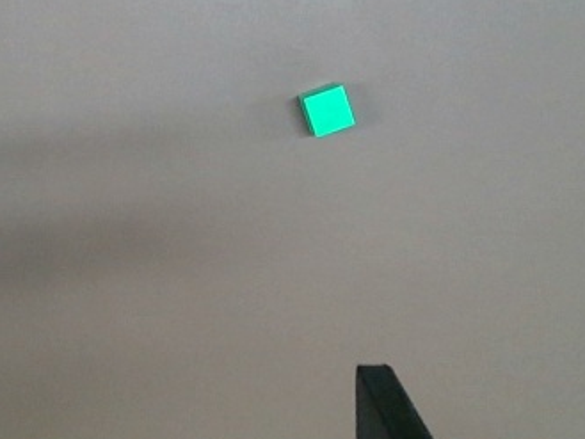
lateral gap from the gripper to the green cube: right 12 cm
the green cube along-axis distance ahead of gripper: 42 cm
